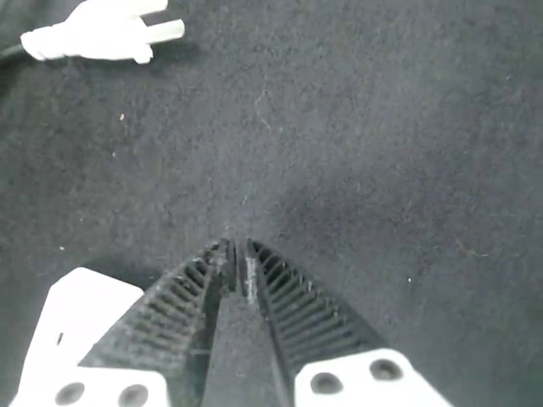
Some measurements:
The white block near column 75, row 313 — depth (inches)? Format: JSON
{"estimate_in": 5.4}
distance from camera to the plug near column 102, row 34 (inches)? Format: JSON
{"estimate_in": 4.8}
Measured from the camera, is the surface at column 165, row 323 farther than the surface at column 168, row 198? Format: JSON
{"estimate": false}
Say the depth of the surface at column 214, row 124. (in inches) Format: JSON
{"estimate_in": 5.6}
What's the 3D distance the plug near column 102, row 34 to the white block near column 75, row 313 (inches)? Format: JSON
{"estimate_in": 3.8}
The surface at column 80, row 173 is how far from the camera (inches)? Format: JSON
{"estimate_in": 5.6}
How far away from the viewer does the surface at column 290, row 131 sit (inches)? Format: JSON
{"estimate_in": 5.6}
